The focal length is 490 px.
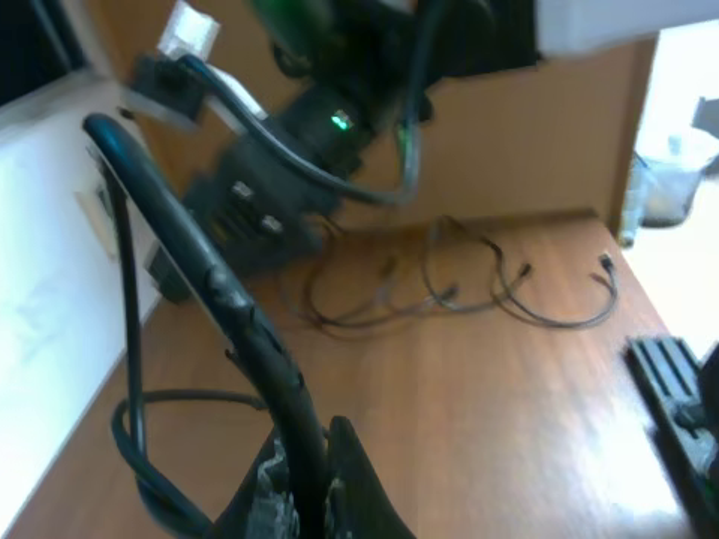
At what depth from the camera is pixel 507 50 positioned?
0.258m

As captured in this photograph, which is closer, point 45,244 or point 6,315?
point 6,315

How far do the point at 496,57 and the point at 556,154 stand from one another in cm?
65.2

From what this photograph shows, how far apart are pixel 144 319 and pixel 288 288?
0.269 meters

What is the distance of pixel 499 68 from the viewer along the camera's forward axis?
0.866 ft

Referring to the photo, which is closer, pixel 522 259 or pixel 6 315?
pixel 6 315

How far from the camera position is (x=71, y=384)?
2.197ft

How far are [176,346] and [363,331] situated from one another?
1.019 ft

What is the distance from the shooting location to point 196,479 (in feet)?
1.865

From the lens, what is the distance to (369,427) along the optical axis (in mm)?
594

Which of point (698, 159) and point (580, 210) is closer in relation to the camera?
point (580, 210)

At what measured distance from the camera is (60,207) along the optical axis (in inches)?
26.75

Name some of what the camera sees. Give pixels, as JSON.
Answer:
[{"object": "cable", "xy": [202, 262]}]

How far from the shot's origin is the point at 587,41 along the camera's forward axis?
24.7 cm

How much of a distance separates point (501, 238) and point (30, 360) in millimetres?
750

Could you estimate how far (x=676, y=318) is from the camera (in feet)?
5.801

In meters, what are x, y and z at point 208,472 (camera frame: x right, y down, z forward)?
(-0.183, 0.246, 0.576)

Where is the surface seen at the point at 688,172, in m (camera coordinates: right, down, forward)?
(1.340, -0.395, 2.080)
